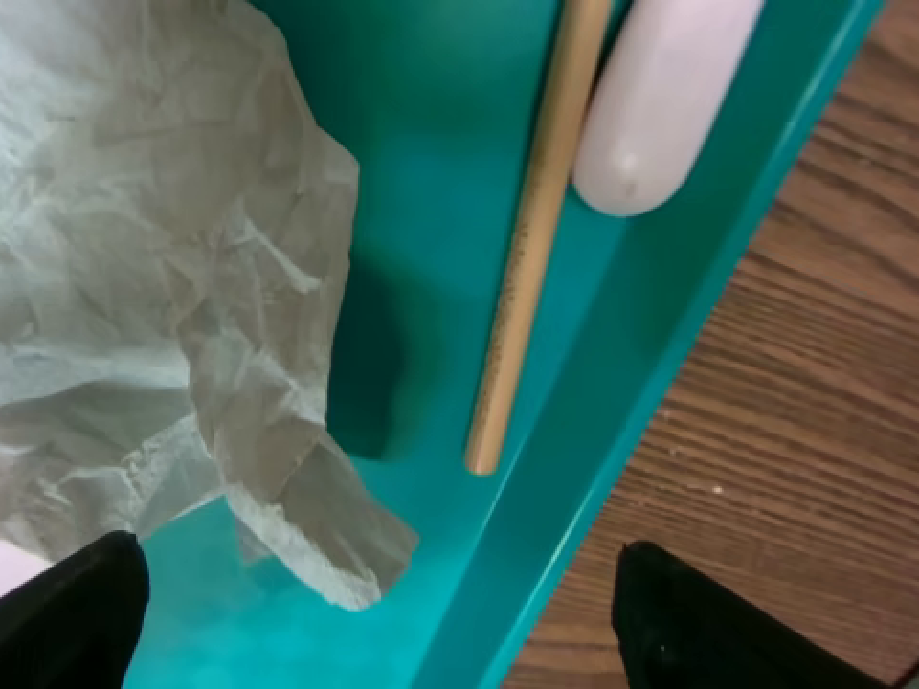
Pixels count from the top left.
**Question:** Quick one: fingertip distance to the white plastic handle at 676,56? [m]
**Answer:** 0.097

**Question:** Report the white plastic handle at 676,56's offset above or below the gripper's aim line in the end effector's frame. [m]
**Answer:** up by 0.070

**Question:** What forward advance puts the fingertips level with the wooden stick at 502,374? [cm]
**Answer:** 4.6

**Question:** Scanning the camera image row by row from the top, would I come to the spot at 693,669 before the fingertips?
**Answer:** no

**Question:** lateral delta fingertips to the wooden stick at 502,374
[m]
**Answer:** right by 0.026

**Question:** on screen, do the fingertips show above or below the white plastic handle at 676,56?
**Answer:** below

